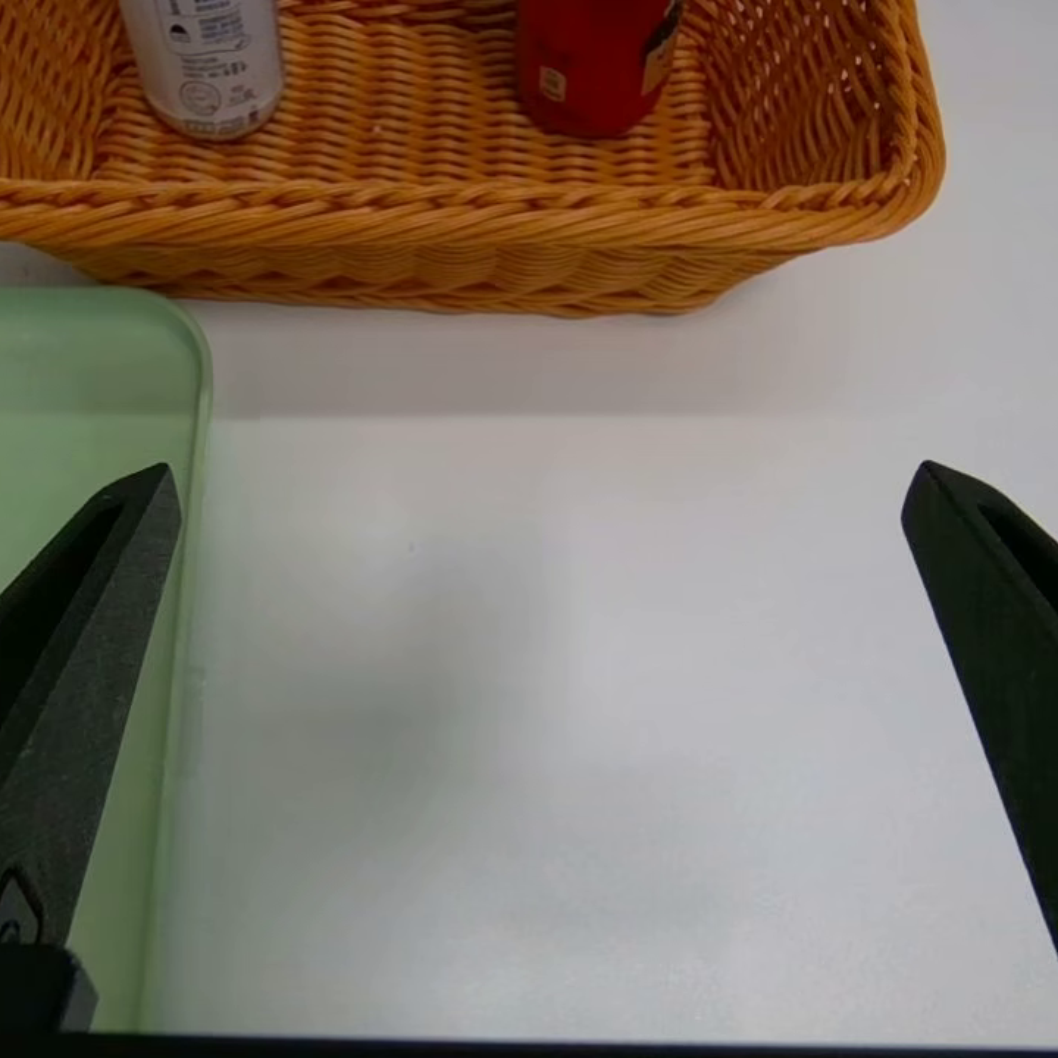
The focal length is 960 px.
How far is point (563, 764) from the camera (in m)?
0.28
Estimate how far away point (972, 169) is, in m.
0.37
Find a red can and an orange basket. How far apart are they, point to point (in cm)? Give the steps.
Red can: at (607, 46), depth ~ 30.9 cm
Orange basket: at (398, 196), depth ~ 24.2 cm
Offset in the image plane ~ 9.7 cm
Depth offset = 30.9 - 24.2 = 6.7 cm
Total distance = sqrt(offset in the image plane**2 + depth offset**2) = sqrt(9.7**2 + 6.7**2) = 11.8 cm
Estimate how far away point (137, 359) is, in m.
0.32
